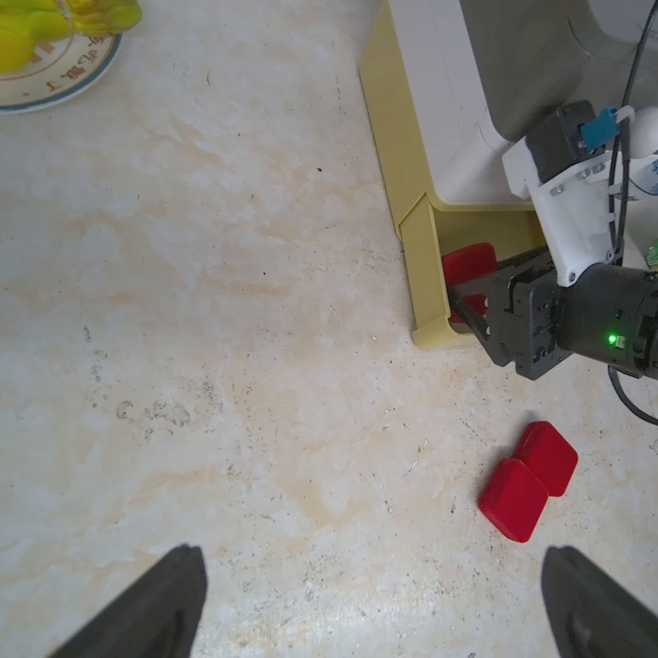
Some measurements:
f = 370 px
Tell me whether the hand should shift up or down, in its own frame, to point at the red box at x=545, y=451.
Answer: Down
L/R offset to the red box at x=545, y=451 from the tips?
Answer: Right: 18.2 cm
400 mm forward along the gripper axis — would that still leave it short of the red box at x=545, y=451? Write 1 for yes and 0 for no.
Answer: 0
